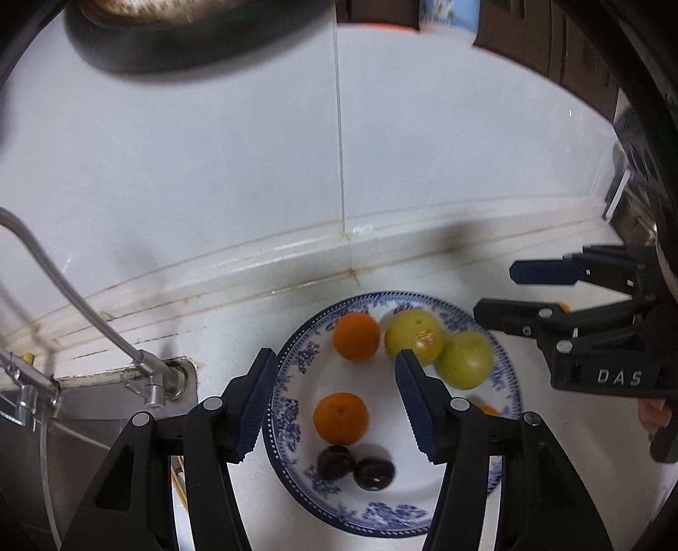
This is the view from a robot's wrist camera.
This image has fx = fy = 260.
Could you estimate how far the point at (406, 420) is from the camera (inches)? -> Maybe 6.9 in.
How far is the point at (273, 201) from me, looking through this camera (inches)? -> That's 8.3 in.
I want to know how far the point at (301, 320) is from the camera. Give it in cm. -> About 24.8 cm from the camera.
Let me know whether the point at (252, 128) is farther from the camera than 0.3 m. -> no
